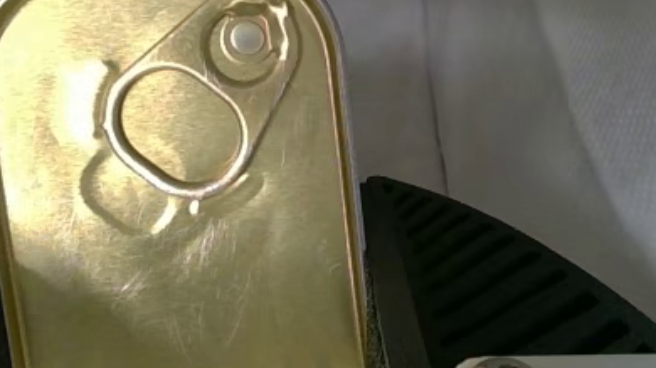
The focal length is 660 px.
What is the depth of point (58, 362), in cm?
9.5
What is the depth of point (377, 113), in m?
0.268
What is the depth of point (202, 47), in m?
0.095
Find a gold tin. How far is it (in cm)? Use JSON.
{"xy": [162, 140], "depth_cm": 9.5}
